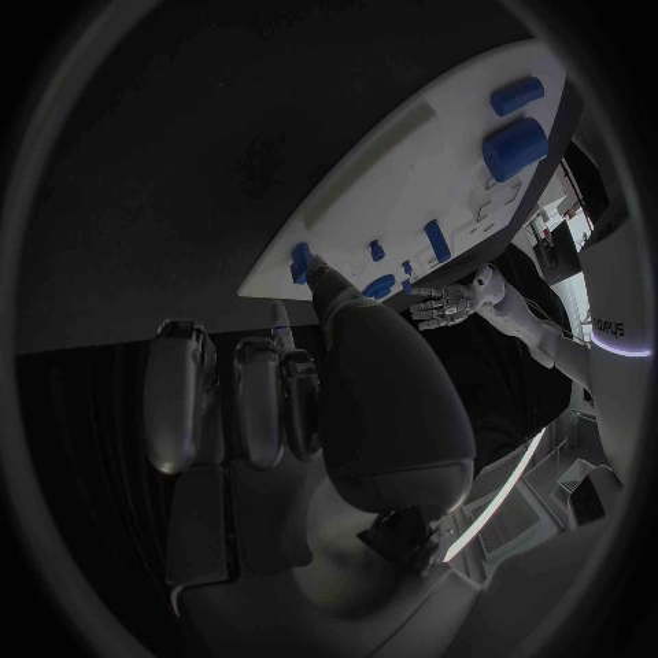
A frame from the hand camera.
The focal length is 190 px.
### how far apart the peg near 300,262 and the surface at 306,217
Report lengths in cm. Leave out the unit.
3.6

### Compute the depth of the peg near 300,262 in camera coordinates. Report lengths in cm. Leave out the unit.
15.8

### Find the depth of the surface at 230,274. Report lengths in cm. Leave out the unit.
17.1

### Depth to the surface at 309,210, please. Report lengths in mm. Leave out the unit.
127

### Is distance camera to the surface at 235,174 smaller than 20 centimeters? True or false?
true

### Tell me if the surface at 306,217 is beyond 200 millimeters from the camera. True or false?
false

